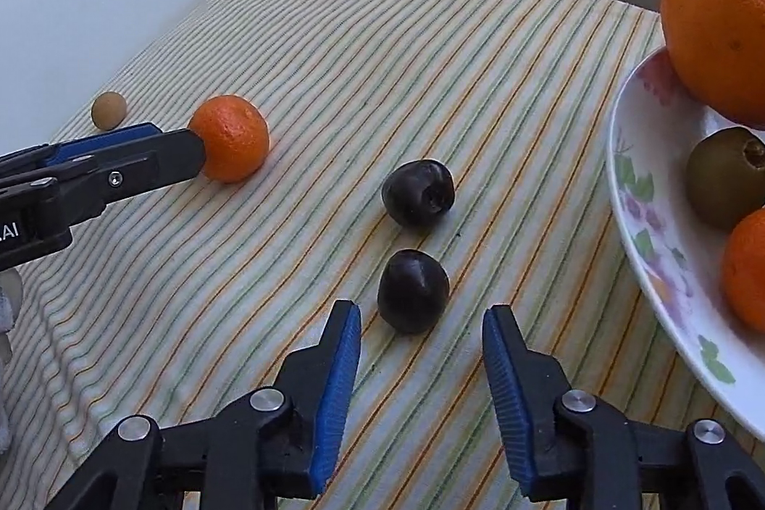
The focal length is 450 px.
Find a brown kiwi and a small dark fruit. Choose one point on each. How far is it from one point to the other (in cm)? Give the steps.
Brown kiwi: at (729, 166), depth ≈ 11.1 cm
Small dark fruit: at (415, 283), depth ≈ 12.1 cm
Offset in the image plane ≈ 10.1 cm
Depth offset = 12.1 - 11.1 = 1.0 cm
Straight-line distance = sqrt(offset in the image plane^2 + depth offset^2) = sqrt(10.1^2 + 1.0^2) = 10.1 cm
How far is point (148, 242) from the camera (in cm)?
16.9
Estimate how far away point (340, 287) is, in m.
0.14
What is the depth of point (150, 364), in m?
0.13
